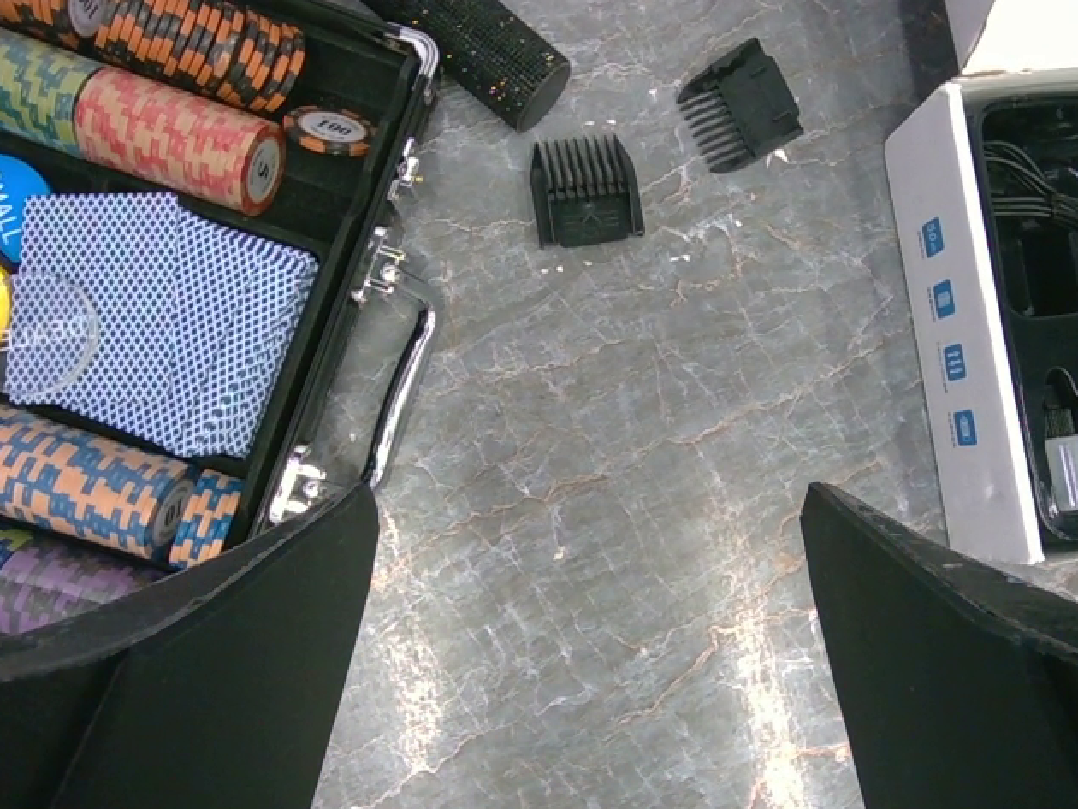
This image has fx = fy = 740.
- What's the actual width across the square-set comb @ (734, 101) in cm? Round it.
- 5 centimetres
- I want to know how far the poker chip @ (327, 129) is from the camera. (Unit: cm) Round it.
- 31 centimetres
